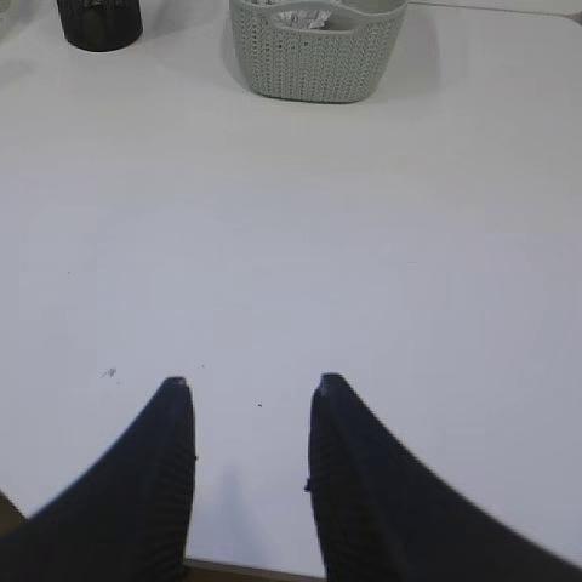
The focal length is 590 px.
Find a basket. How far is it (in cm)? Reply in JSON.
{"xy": [319, 55], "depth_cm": 49.5}
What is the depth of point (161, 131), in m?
0.52
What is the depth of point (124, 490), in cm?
7.8
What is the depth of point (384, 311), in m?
0.40
